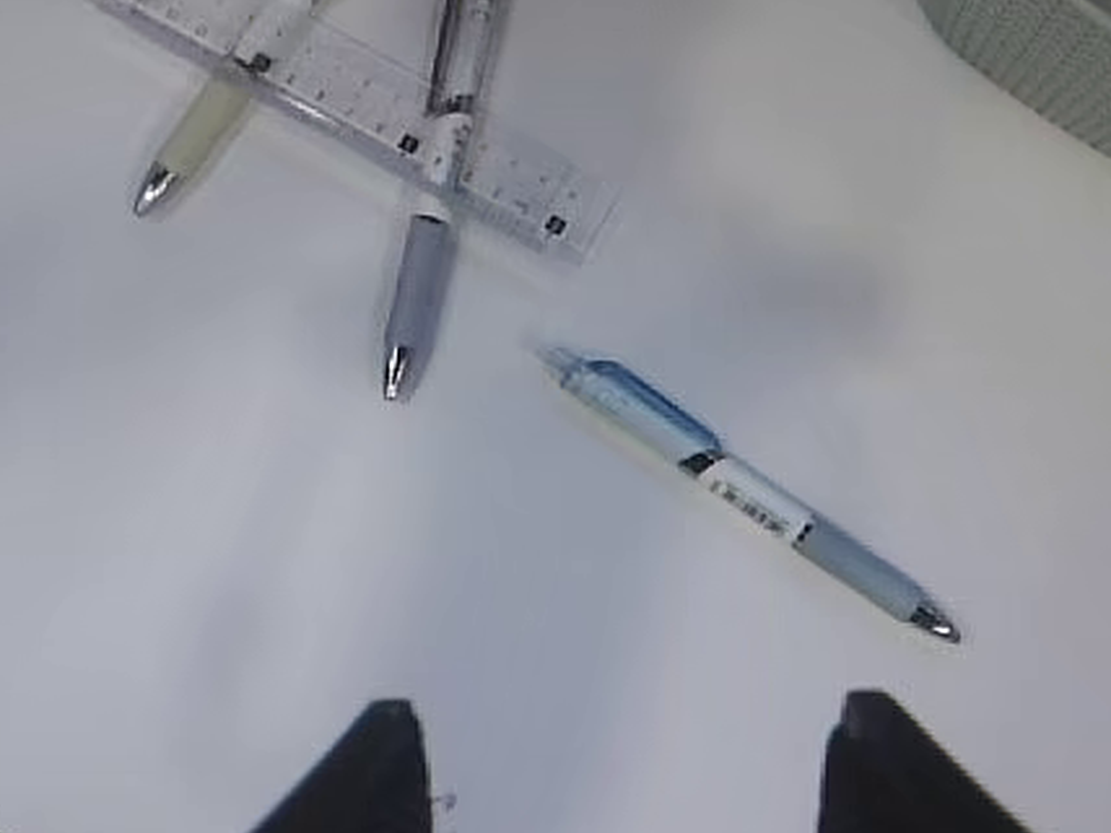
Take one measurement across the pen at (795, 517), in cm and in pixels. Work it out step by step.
Actual size: about 14.7 cm
Opposite edges: (549, 348), (959, 631)
Size in the image = sqrt((959 - 549)^2 + (631 - 348)^2) = 498 px
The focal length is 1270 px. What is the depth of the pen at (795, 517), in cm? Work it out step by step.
Distance = focal length * actual size / size in the image = 1270 * 14.7 / 498 = 37.5 cm
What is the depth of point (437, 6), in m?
0.40
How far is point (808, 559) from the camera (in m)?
0.38
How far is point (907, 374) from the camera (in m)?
0.39
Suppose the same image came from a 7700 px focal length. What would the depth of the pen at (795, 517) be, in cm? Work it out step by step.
Distance = focal length * actual size / size in the image = 7700 * 14.7 / 498 = 227.3 cm
